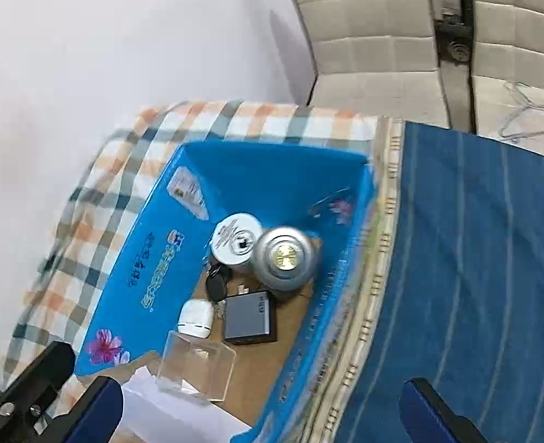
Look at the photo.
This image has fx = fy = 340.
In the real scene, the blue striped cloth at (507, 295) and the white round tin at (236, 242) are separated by 31.8 centimeters, point to point.
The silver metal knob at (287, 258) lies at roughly 33.8 centimeters from the camera.
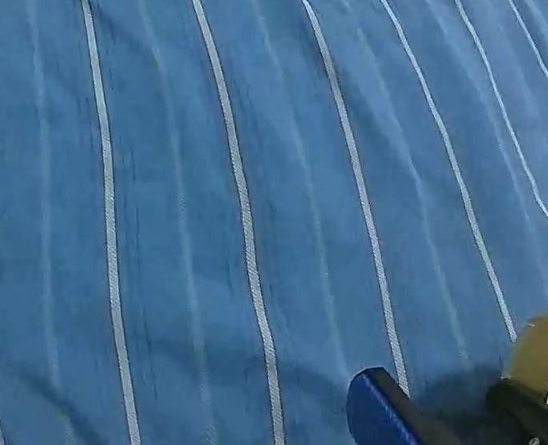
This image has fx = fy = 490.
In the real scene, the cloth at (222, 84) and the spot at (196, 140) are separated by 3.6 centimeters, point to point.
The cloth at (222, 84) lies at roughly 25.1 centimeters from the camera.
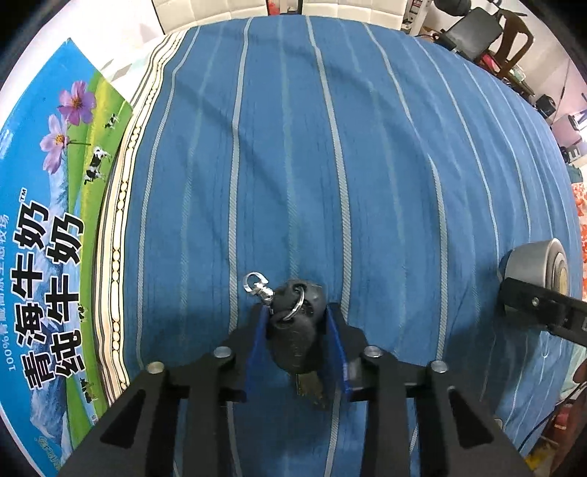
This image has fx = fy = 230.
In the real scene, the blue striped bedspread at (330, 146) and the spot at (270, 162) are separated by 4.1 centimeters, point to point.
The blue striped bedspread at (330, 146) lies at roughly 13.6 centimeters from the camera.
